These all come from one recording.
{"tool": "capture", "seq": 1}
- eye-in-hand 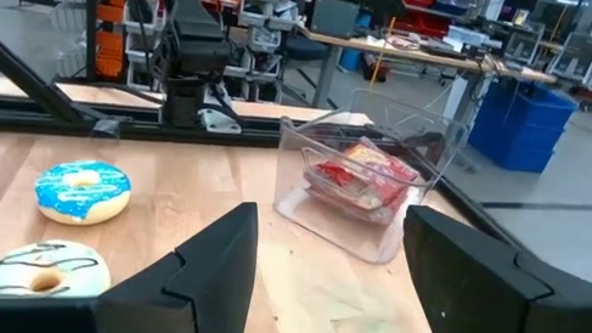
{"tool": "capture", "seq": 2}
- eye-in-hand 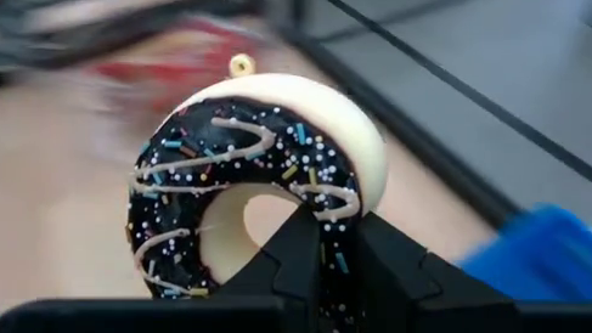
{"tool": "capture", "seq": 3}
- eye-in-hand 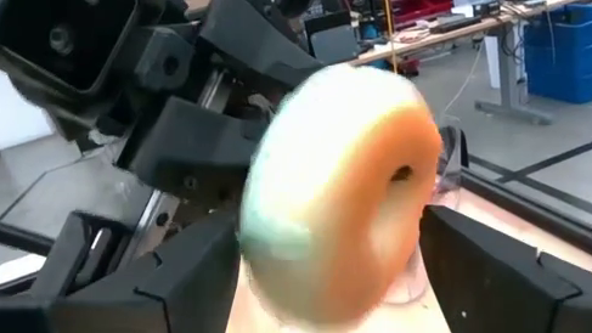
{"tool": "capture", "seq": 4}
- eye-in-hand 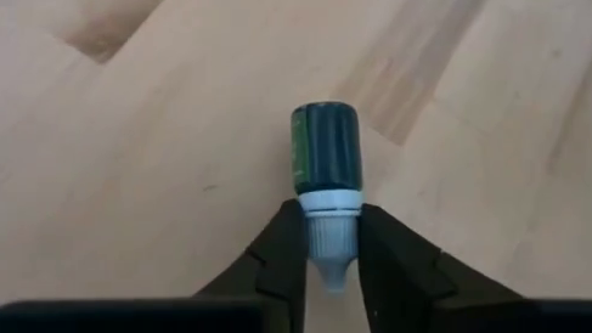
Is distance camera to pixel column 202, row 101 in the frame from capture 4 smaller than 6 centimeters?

no

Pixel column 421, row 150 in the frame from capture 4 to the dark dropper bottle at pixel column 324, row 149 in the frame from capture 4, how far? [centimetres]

about 5.1 centimeters

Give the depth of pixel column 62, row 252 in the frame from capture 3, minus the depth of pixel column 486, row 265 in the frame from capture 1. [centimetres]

6.3 centimeters

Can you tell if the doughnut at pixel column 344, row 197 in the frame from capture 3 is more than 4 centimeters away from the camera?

yes

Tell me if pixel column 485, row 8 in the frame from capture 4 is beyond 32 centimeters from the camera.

no

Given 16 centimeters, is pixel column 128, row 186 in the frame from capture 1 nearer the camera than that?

no

